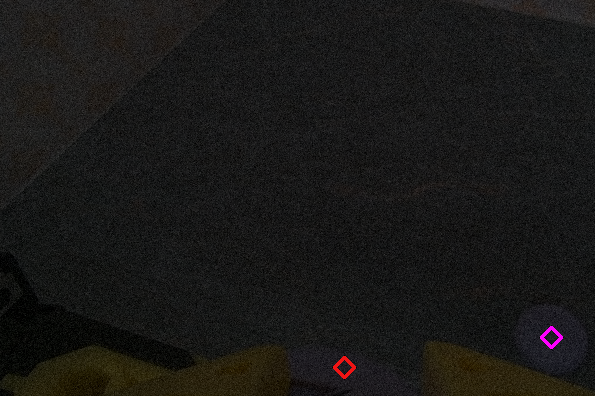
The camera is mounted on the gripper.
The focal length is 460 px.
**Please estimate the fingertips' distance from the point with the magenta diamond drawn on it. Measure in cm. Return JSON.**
{"result_cm": 27.6}

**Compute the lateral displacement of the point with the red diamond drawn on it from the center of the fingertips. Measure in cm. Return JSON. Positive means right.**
{"right_cm": -0.2}

